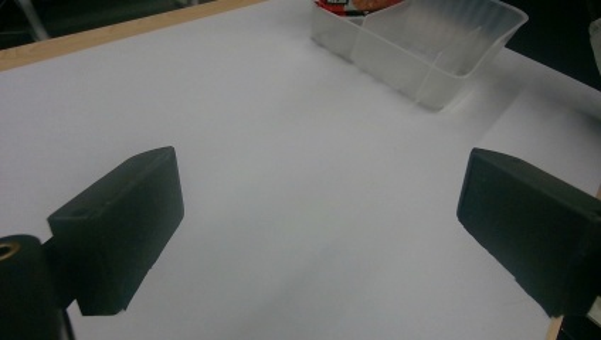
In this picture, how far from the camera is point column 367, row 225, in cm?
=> It's about 25.6 centimeters away.
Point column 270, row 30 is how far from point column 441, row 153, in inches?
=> I'd say 11.6 inches.
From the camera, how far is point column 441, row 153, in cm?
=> About 32.5 centimeters.
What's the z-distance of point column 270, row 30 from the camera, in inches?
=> It's 17.5 inches away.
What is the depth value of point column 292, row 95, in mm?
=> Roughly 354 millimeters.
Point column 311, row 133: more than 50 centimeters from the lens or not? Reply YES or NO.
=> NO.
